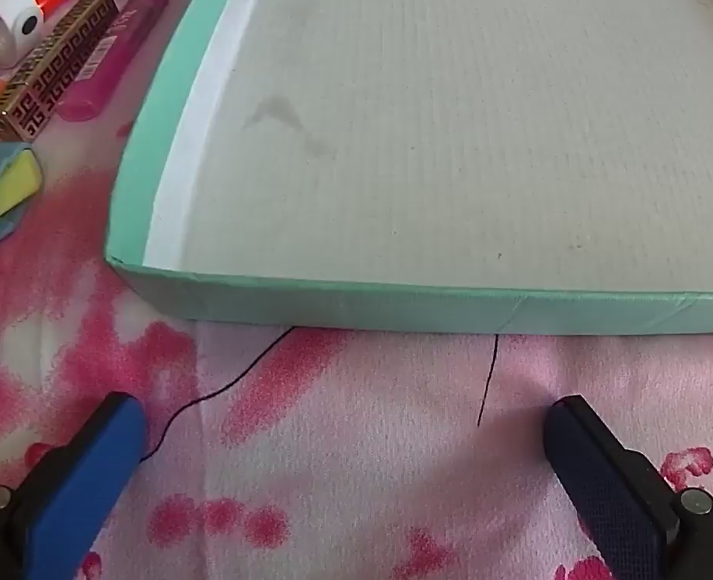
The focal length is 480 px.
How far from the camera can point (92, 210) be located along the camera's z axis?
13.0cm

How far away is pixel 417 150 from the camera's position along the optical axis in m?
0.136

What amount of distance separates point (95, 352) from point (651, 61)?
0.733 ft

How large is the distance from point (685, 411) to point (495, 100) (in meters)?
0.111

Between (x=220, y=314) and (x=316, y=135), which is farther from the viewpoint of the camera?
(x=316, y=135)

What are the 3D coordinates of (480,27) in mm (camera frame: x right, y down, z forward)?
(48, -99, 158)

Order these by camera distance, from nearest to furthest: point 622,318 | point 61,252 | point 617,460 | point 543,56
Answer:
point 617,460 → point 622,318 → point 61,252 → point 543,56

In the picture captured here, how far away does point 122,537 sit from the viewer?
93 mm

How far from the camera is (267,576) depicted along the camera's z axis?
3.61 inches

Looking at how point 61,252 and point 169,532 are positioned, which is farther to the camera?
point 61,252

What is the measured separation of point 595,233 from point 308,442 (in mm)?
96

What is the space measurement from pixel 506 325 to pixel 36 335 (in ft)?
0.407

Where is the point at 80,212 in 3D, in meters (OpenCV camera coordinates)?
(-0.085, -0.023, 0.129)

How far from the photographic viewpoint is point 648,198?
128 mm

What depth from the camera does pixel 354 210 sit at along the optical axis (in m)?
0.128

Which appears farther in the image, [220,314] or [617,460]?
[220,314]

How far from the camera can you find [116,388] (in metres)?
0.108

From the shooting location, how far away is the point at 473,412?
0.108 metres

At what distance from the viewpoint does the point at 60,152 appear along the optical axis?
5.52 inches

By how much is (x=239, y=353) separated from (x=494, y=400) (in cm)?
6.2

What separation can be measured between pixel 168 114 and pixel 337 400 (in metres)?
0.089

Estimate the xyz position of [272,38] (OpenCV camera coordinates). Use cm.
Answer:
(-3.1, -9.3, 15.8)

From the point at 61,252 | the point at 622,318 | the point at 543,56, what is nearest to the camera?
the point at 622,318
